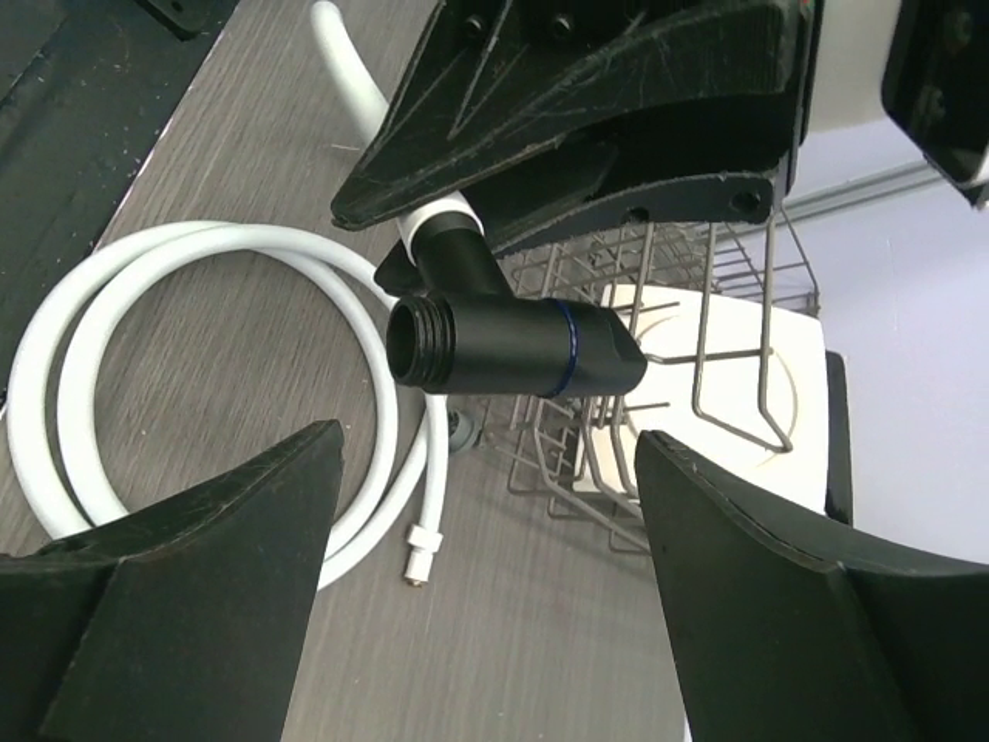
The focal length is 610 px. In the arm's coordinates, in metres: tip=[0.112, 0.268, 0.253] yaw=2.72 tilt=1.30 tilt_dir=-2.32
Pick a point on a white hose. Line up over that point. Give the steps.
White hose: pixel (129, 266)
Spot straight below the gripper: (134, 488)
Error right in the picture ≈ -0.026 m
Error up in the picture ≈ 0.106 m
Picture right, in the arm's axes = (cos(yaw), sin(yaw)) = (cos(2.72), sin(2.72)) = (-0.912, 0.409)
Picture up, in the arm's axes = (-sin(yaw), cos(yaw)) = (-0.409, -0.912)
Move = error right × picture right + error up × picture up = -0.026 × (-0.912, 0.409) + 0.106 × (-0.409, -0.912) = (-0.020, -0.107) m
New position = tip + move = (0.112, 0.268) + (-0.020, -0.107) = (0.092, 0.161) m
Distance to move = √((-0.020)² + (-0.107)²) = 0.109 m
Lined up before moving (within 0.02 m)? 0.109 ≥ 0.02, so no
